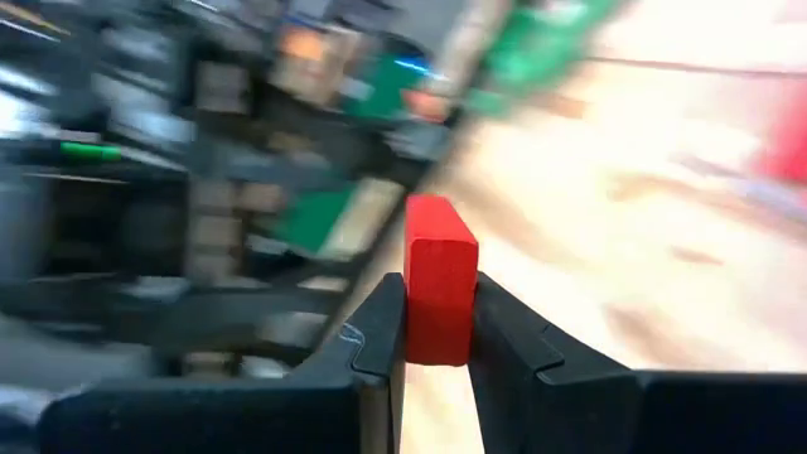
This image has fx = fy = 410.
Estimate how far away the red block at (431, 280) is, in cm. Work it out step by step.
Physical size ≈ 1.5 cm
Edge pixels: (405, 280), (476, 280)
Size in pixels = 476 - 405 = 71 px
Distance from the camera = focal length * physical size / size in pixels = 410 * 1.5 / 71 = 8.7 cm
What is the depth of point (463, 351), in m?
0.09
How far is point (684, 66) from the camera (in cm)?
36.2
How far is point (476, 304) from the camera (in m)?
0.09
